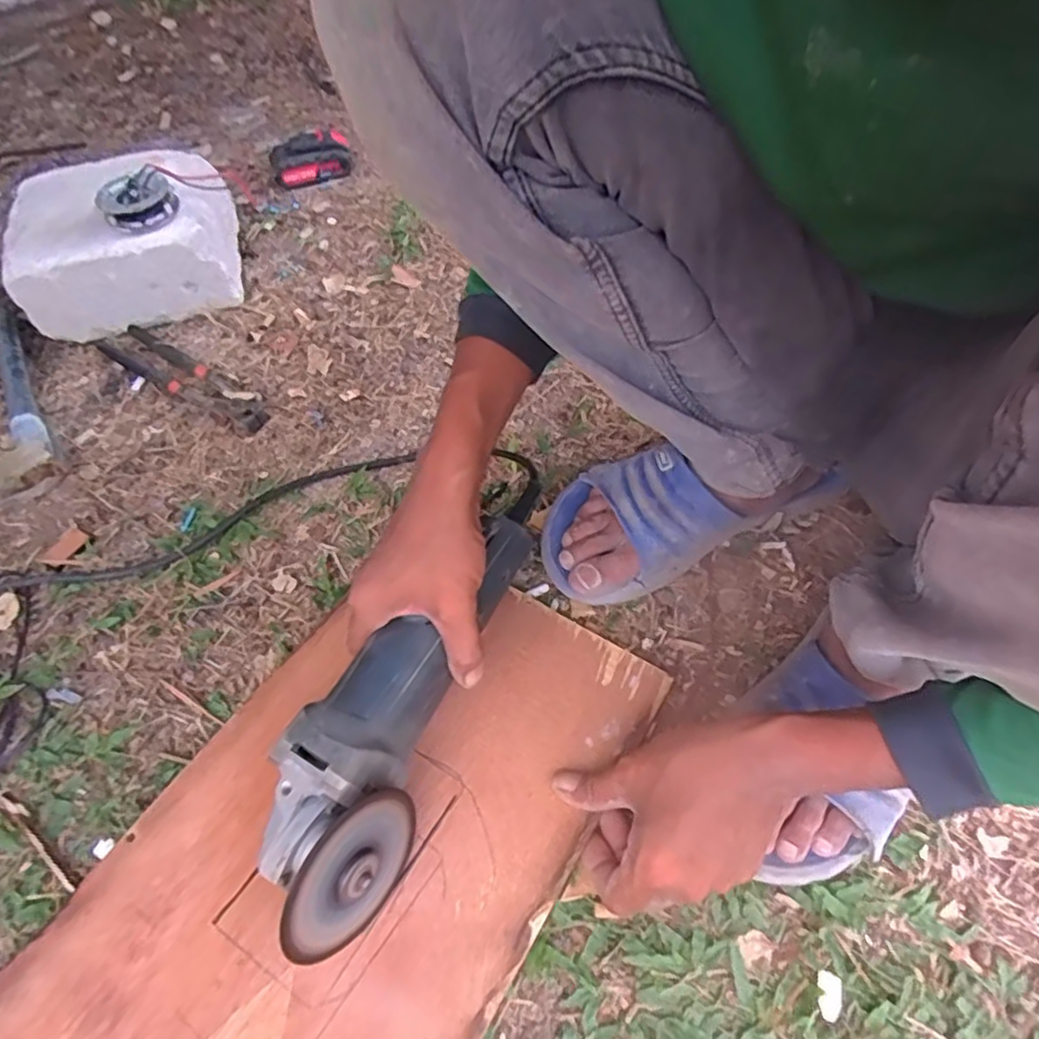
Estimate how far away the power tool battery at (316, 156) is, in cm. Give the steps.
Opposite edges: (270, 167), (350, 149)
True span ≈ 11.3 cm
Span in pixels = sqrt((350 - 270)^2 + (167 - 149)^2) = 82 px
Focal length ≈ 670 px
Depth = focal length * true span / span in pixels = 670 * 11.3 / 82 = 92.3 cm
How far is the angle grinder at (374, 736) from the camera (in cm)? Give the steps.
Opposite edges: (529, 481), (343, 946)
True span ≈ 32.6 cm
Span in pixels = sqrt((529 - 343)^2 + (946 - 481)^2) = 501 px
Depth = focal length * true span / span in pixels = 670 * 32.6 / 501 = 43.6 cm
